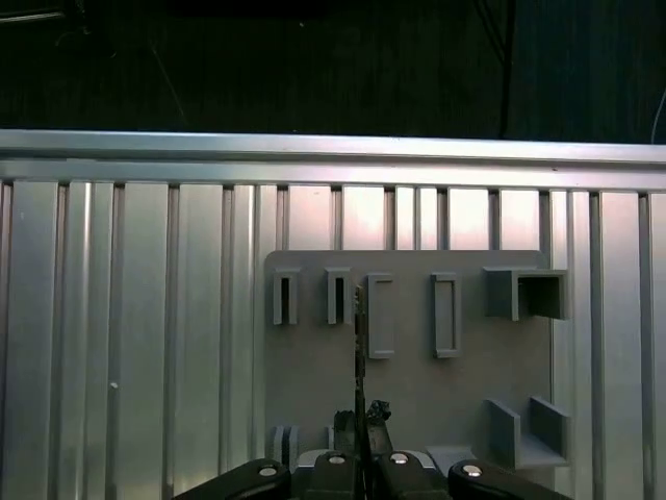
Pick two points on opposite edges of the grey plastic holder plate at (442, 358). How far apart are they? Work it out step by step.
True size ≈ 20.7 cm
Edges: (265, 351), (549, 351)
Size in pixels = 549 - 265 = 284 px
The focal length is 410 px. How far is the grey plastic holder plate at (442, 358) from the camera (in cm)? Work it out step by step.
Distance from the camera = focal length · true size / size in pixels = 410 · 20.7 / 284 = 29.9 cm
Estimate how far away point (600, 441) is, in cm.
30.6
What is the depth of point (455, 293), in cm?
28.6
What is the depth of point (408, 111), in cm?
111.6
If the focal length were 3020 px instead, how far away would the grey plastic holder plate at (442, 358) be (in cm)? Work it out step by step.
Distance from the camera = focal length · true size / size in pixels = 3020 · 20.7 / 284 = 220.1 cm
